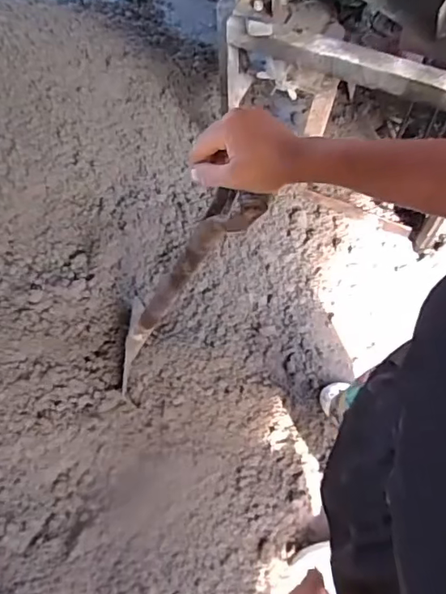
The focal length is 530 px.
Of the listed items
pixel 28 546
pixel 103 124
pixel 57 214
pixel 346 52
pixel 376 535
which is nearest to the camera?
pixel 376 535

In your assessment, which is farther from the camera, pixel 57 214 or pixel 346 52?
pixel 57 214

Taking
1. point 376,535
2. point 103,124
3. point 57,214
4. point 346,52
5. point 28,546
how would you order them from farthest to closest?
point 103,124, point 57,214, point 346,52, point 28,546, point 376,535

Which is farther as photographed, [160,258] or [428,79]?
[160,258]

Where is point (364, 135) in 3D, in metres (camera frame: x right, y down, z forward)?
(0.536, -0.615, 1.921)

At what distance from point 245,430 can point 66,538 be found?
0.446 meters

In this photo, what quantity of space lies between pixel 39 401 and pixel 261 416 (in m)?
0.531

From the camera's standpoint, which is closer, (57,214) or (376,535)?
(376,535)

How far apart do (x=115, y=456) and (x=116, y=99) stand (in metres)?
1.022

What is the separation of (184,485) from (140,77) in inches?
49.25

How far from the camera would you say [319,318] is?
1.530 m

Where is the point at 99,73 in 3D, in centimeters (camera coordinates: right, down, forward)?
(-37.4, -69.0, 157.1)

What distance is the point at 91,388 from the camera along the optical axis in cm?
119.3

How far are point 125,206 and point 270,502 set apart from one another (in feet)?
2.680

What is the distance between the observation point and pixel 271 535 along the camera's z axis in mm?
1241

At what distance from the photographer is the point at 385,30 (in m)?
2.023

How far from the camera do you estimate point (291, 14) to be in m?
1.488

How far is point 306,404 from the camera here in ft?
4.614

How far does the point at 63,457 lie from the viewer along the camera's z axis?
3.755ft

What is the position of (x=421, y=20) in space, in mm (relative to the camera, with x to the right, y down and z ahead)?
(447, -623, 1117)

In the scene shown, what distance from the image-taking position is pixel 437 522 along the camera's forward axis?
10.65 inches

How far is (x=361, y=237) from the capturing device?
166.0 cm

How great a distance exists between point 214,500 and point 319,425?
33.4 cm
